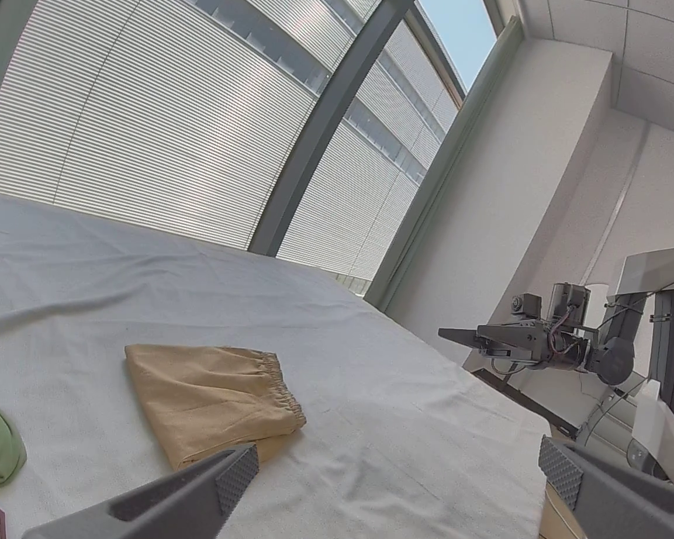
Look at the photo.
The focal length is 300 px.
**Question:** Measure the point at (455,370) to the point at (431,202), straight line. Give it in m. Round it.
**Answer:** About 1.4 metres apart.

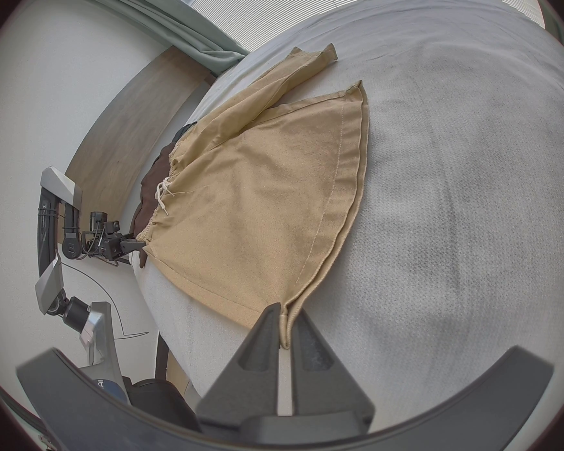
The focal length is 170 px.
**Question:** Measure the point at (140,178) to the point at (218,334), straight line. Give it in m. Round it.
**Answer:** About 1.0 metres apart.

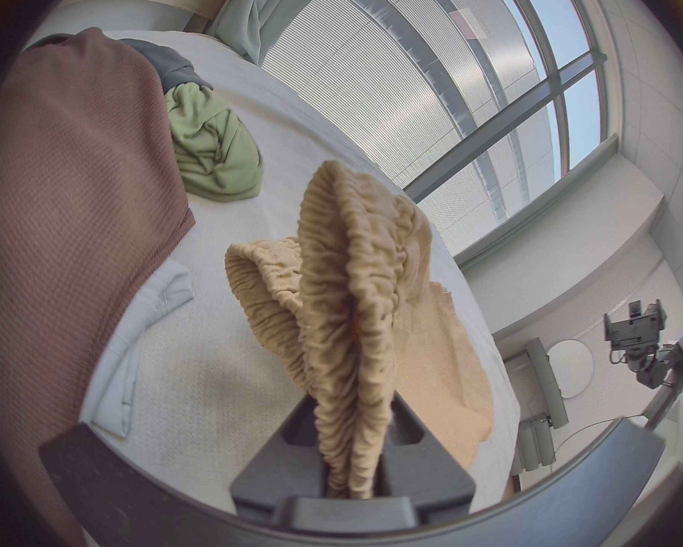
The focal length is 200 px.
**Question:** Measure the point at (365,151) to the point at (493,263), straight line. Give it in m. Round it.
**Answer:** About 1.7 metres apart.

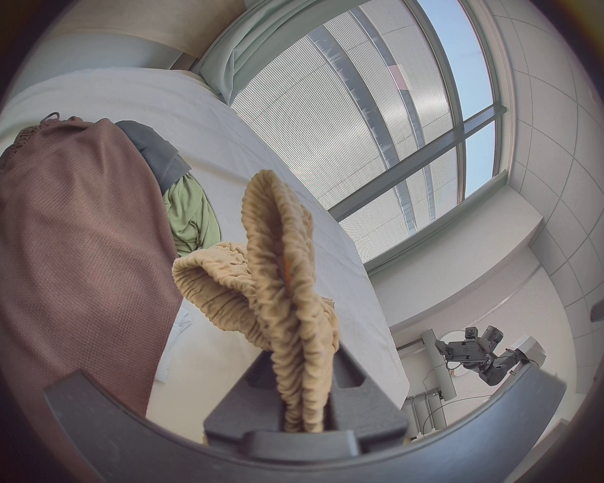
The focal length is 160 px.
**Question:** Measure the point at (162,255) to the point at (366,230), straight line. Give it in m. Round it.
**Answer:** About 1.8 metres apart.

